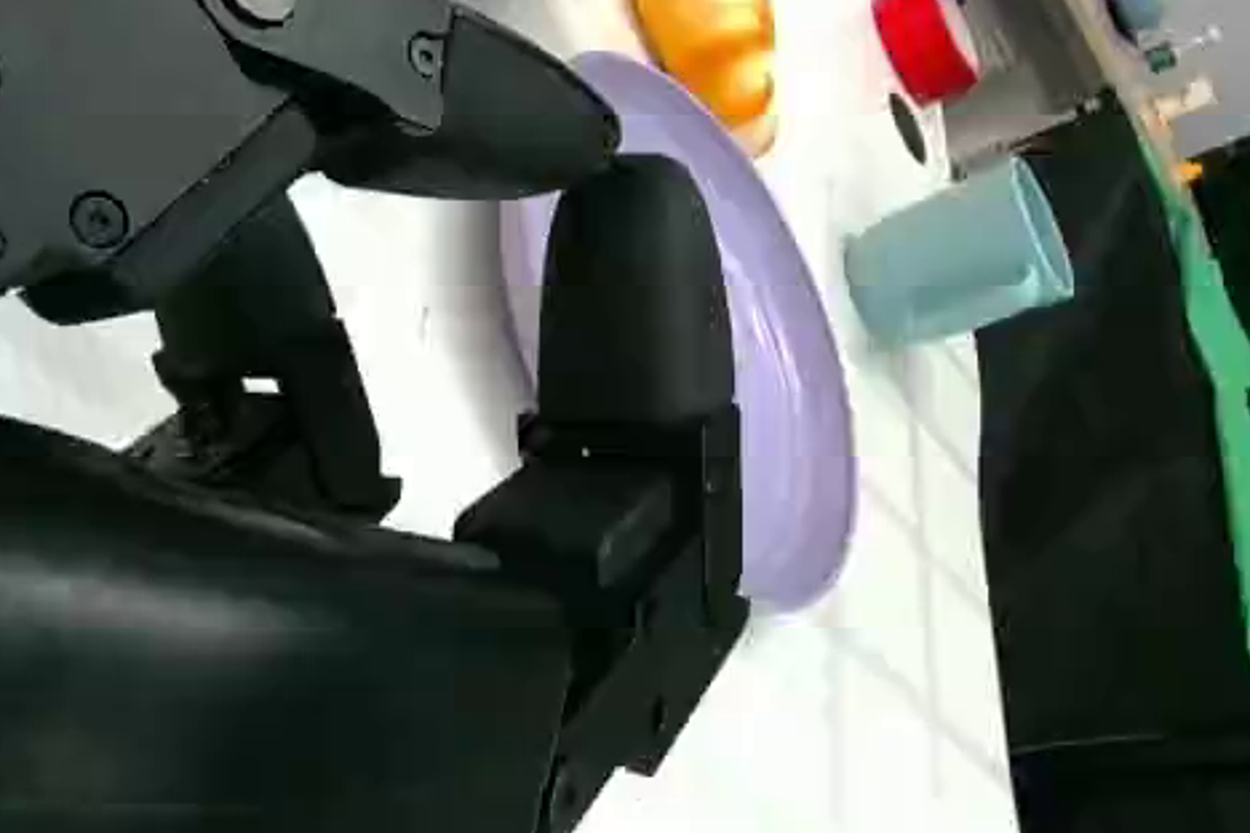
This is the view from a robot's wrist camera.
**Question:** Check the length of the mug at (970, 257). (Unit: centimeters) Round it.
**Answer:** Estimated 11 cm.

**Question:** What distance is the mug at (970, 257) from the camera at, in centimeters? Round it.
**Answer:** The depth is 50 cm.

